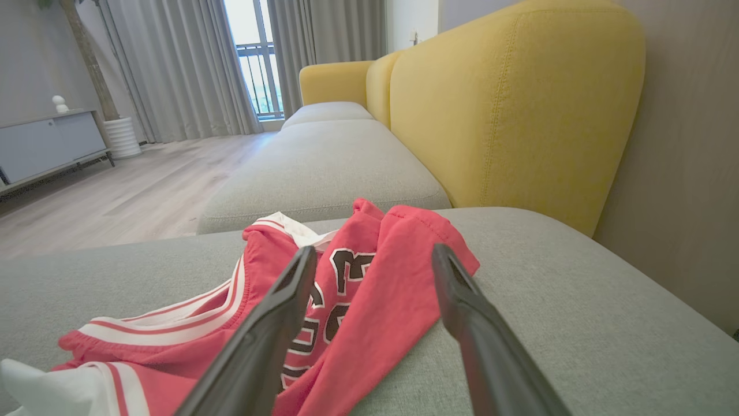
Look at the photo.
**Would you say point x=488, y=319 is behind point x=608, y=120, depth-wise, from the camera's view? Reply YES or NO.**
NO

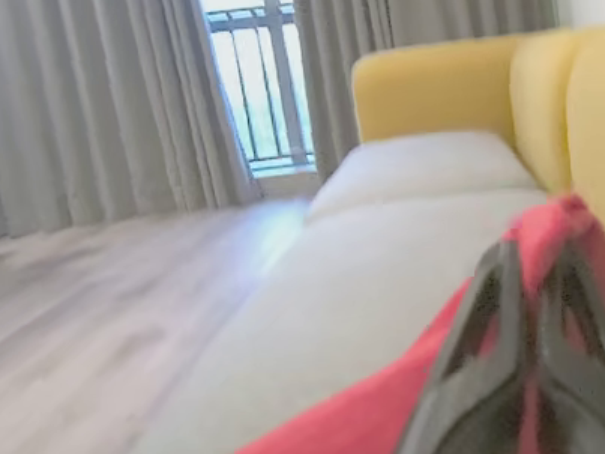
**Would you say point x=93, y=86 is behind point x=379, y=62, depth-wise, from the camera's view? Reply YES or NO.**
YES

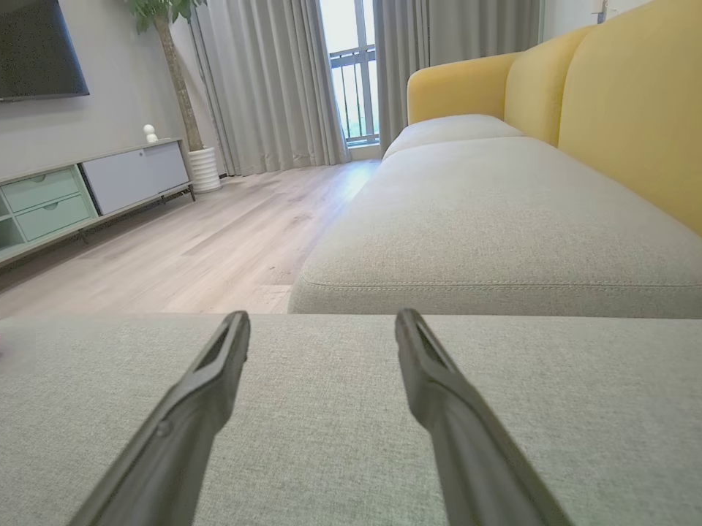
**Would you say point x=29, y=177 is behind point x=378, y=128, depth-wise, from the camera's view? Reply YES or NO.**
NO

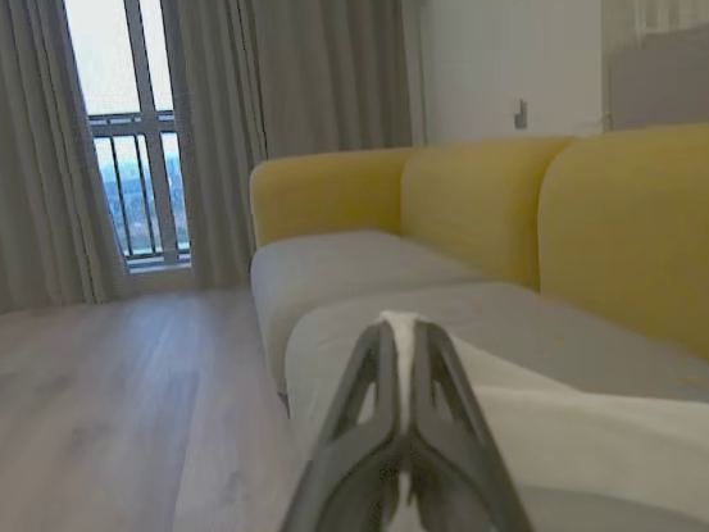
**Would you say point x=233, y=367 is behind point x=319, y=128, depth-wise, from the camera's view? Reply YES or NO.**
NO

